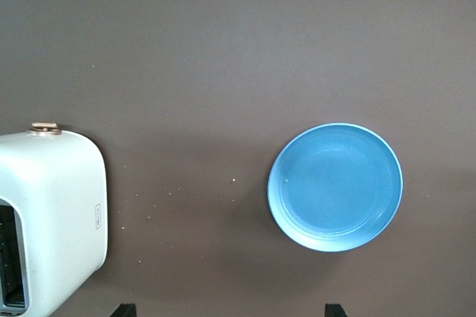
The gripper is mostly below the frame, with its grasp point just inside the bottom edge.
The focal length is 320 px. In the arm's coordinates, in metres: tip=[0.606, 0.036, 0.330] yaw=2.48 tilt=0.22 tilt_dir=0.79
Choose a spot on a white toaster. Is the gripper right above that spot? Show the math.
White toaster: at (47, 229)
Going straight down, the gripper lands at: (250, 163)
Offset right in the image: about -0.224 m
Offset up in the image: about -0.036 m
Image right, in the arm's axes = (cos(yaw), sin(yaw)) = (cos(2.48), sin(2.48)) = (-0.789, 0.614)
Image up, in the arm's axes = (-sin(yaw), cos(yaw)) = (-0.614, -0.789)
Move = offset right * image right + offset up * image up = -0.224 * (-0.789, 0.614) + (-0.036) * (-0.614, -0.789) = (0.199, -0.109) m
New position = tip + move = (0.606, 0.036) + (0.199, -0.109) = (0.805, -0.073) m
Distance to move = sqrt(0.199^2 + (-0.109)^2) = 0.227 m
Lined up (within 0.02 m)? 0.227 >= 0.02, so no
